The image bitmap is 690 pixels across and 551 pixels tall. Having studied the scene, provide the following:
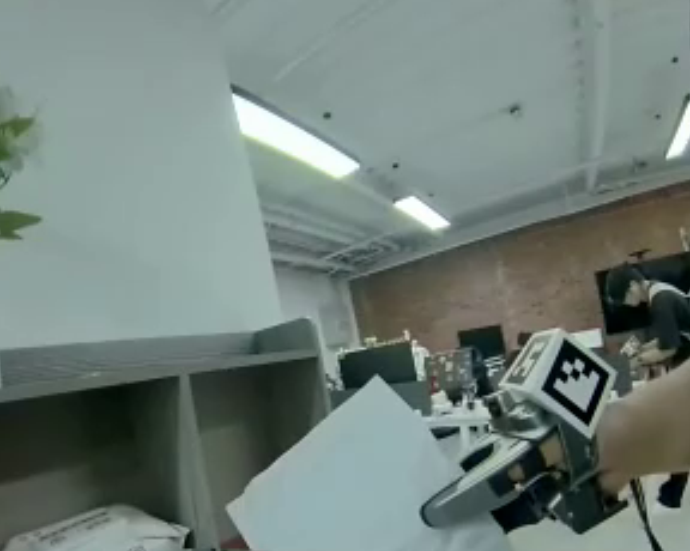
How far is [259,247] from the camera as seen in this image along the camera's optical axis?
0.731 m

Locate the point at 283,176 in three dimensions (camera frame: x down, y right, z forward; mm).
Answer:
(-899, -511, 3310)

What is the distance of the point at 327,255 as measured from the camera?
4748 mm

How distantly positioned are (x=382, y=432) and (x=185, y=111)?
27.21 inches

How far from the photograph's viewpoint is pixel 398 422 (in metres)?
0.319

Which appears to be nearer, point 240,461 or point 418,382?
point 240,461

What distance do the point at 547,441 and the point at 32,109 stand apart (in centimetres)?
71.9

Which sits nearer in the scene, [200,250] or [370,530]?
[370,530]

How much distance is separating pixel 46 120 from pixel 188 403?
18.31 inches

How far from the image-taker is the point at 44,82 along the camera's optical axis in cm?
42.9

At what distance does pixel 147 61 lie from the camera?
641mm

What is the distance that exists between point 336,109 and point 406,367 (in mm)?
1928

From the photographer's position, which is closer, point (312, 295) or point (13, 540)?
point (13, 540)

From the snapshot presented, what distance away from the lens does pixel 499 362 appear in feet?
13.873

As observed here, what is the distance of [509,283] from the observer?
487.4cm

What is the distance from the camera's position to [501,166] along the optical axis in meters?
4.187

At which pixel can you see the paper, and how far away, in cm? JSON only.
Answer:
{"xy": [355, 497], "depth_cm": 27.0}

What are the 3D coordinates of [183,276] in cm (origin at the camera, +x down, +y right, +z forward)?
(-0.6, -24.8, 53.5)
